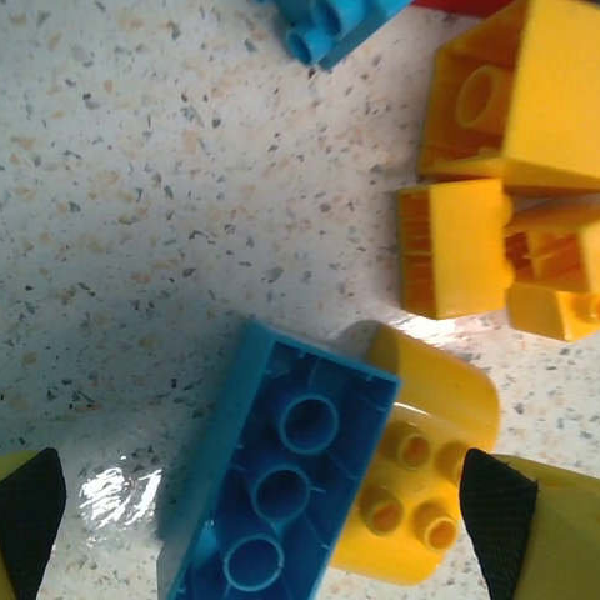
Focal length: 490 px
Which way should I slide the crop box to centre the yellow studded brick at (419, 463), right or left? Right
If this photo were rotated 90 degrees clockwise, would the yellow studded brick at (419, 463) be below or above the upturned blue brick at (281, 481)? Below
